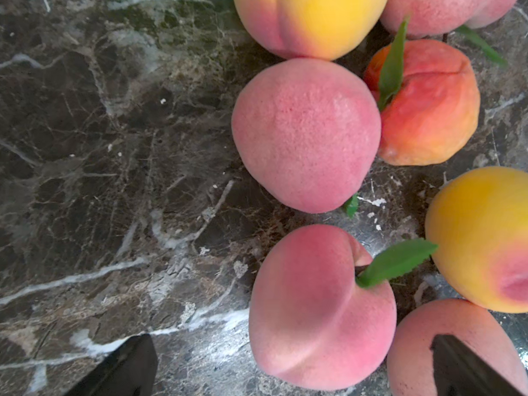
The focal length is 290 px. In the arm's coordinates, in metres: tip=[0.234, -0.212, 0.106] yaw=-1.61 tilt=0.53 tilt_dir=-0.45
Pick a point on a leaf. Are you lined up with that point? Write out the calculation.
Leaf: pixel (396, 261)
Going straight down, the gripper lands at: (274, 307)
Error right in the image ≈ 0.056 m
Error up in the image ≈ 0.016 m
Image right, in the arm's axes = (cos(yaw), sin(yaw)) = (cos(-1.61), sin(-1.61)) = (-0.039, -0.999)
Image up, in the arm's axes = (-sin(yaw), cos(yaw)) = (0.999, -0.039)
Move = error right × image right + error up × image up = 0.056 × (-0.039, -0.999) + 0.016 × (0.999, -0.039) = (0.014, -0.057) m
New position = tip + move = (0.234, -0.212) + (0.014, -0.057) = (0.248, -0.269) m
Length of the move = √(0.014² + (-0.057)²) = 0.059 m
Lined up (within 0.02 m)? 0.059 ≥ 0.02, so no
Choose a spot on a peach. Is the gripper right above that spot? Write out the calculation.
Peach: pixel (499, 219)
Going straight down, the gripper lands at: (274, 307)
Error right in the image ≈ 0.121 m
Error up in the image ≈ 0.034 m
Image right, in the arm's axes = (cos(yaw), sin(yaw)) = (cos(-1.61), sin(-1.61)) = (-0.039, -0.999)
Image up, in the arm's axes = (-sin(yaw), cos(yaw)) = (0.999, -0.039)
Move = error right × image right + error up × image up = 0.121 × (-0.039, -0.999) + 0.034 × (0.999, -0.039) = (0.029, -0.122) m
New position = tip + move = (0.234, -0.212) + (0.029, -0.122) = (0.263, -0.334) m
Length of the move = √(0.029² + (-0.122)²) = 0.125 m
Lined up (within 0.02 m)? 0.125 ≥ 0.02, so no
